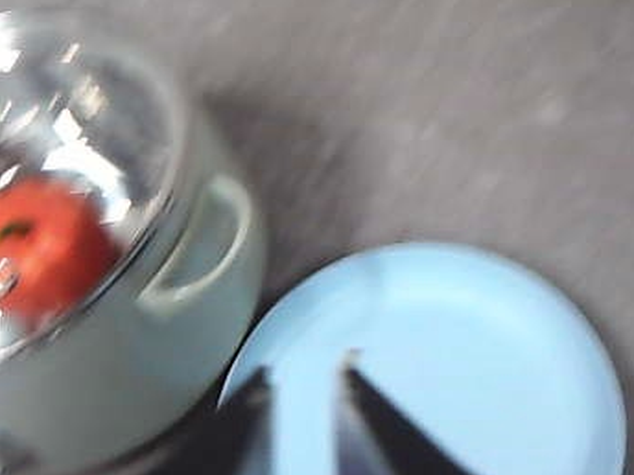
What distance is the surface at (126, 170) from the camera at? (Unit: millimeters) Approx. 523 millimetres.
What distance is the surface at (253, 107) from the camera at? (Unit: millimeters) Approx. 590 millimetres.
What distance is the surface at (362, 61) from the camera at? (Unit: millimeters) Approx. 585 millimetres.
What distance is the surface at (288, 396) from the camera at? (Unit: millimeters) Approx. 455 millimetres.
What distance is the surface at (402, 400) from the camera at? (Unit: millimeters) Approx. 438 millimetres.
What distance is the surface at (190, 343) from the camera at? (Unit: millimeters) Approx. 415 millimetres.
